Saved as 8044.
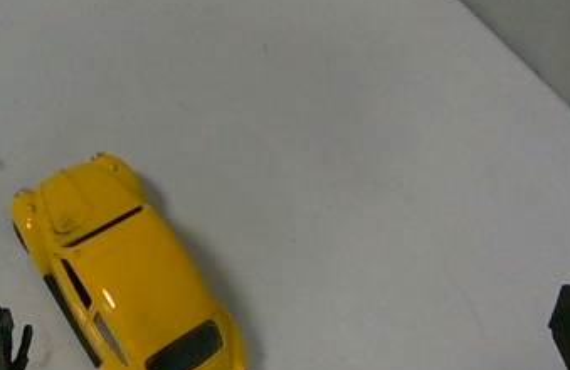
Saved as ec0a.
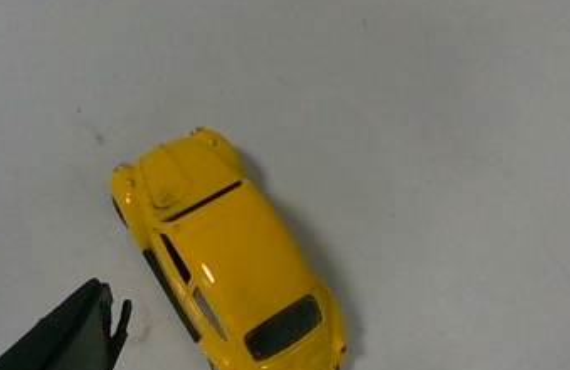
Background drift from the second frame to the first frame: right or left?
Left.
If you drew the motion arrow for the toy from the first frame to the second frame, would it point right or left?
Right.
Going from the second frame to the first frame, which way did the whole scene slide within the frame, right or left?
Left.
